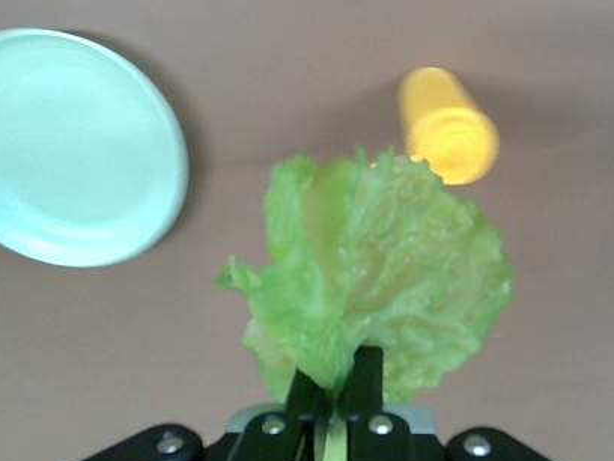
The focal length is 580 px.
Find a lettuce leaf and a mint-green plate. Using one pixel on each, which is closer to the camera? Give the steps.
Lettuce leaf: at (390, 262), depth ≈ 16.1 cm
Mint-green plate: at (56, 145), depth ≈ 48.0 cm
Comparison: 16.1 < 48.0
Closer to the camera: lettuce leaf
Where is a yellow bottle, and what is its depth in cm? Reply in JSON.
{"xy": [447, 130], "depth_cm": 33.5}
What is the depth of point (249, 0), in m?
0.448
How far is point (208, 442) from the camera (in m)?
0.601
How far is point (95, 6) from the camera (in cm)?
44.8
